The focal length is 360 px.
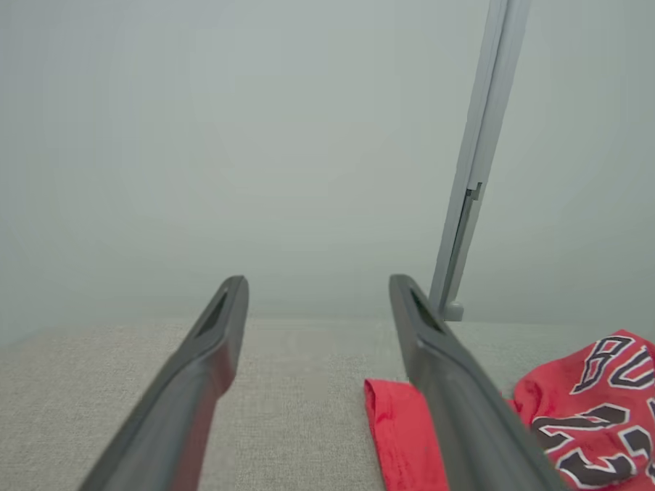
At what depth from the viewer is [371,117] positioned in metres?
0.592

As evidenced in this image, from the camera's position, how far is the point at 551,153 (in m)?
0.647

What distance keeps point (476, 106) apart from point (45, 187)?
2.407ft

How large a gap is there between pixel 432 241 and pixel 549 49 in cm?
38.0

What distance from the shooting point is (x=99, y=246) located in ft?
2.053

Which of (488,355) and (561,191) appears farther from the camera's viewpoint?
(561,191)

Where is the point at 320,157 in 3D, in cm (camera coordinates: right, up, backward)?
(-1.2, 14.8, -60.9)

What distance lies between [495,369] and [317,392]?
0.603 feet

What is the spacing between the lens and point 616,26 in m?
0.567

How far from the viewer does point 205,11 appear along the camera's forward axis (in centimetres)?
50.7

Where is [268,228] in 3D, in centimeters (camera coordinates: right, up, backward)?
(-10.5, 2.9, -64.8)

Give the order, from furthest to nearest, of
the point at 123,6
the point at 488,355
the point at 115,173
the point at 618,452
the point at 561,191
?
the point at 561,191, the point at 115,173, the point at 123,6, the point at 488,355, the point at 618,452

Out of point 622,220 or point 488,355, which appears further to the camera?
point 622,220

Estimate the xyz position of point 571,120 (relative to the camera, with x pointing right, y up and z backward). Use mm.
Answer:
(437, 224, -625)

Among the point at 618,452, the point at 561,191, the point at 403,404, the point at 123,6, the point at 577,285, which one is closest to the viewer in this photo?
the point at 618,452

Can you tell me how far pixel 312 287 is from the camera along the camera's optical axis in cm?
70.3

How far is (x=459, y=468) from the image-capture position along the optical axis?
0.207 feet

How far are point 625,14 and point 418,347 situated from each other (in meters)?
0.788

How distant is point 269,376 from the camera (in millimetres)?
344

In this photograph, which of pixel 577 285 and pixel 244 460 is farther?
pixel 577 285

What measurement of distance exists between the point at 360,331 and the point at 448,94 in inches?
16.58

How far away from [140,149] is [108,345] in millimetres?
331

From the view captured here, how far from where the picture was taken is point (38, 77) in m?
0.513
